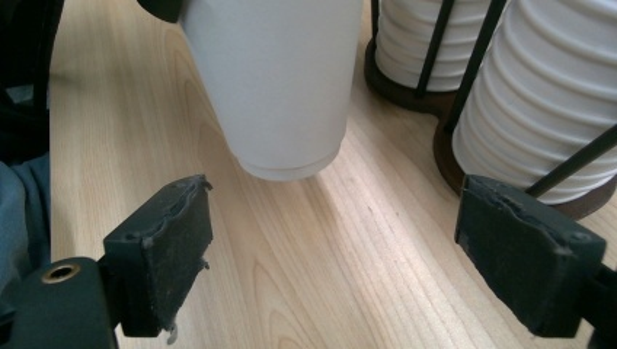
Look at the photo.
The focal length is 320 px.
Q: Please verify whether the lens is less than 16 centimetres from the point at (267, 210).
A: Nope.
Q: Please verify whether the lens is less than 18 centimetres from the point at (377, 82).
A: Nope.
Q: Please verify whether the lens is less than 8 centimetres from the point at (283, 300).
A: Nope.
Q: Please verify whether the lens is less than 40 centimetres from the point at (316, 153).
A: Yep.
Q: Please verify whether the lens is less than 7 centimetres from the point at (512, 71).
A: Nope.
